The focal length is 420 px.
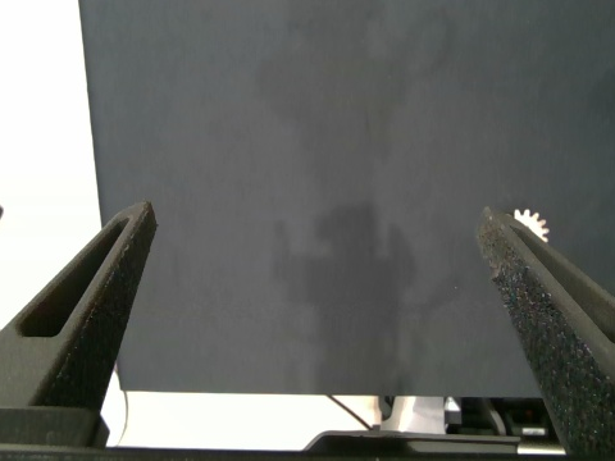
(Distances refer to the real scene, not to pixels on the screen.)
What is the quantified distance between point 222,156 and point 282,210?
8.1 centimetres

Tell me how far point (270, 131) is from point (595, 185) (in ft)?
0.969

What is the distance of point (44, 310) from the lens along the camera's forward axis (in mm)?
79

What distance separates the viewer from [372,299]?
41.0 centimetres

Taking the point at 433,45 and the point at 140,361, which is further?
the point at 140,361

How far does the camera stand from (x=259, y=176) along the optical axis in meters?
0.409

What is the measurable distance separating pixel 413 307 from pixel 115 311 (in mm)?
350

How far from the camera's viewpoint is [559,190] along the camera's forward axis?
383mm

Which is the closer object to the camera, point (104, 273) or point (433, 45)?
point (104, 273)

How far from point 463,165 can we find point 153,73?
315 millimetres

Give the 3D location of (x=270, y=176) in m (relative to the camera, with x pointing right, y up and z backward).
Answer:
(-0.037, 0.054, -0.408)

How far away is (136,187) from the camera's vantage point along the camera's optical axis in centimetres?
42.3

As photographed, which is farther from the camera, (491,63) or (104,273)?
(491,63)

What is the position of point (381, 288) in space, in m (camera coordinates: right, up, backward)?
(0.071, -0.057, -0.409)

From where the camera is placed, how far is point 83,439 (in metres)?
0.059

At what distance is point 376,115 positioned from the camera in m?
0.392

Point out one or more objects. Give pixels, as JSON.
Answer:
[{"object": "smaller gear", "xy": [529, 224]}]

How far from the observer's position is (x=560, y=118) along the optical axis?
377 millimetres
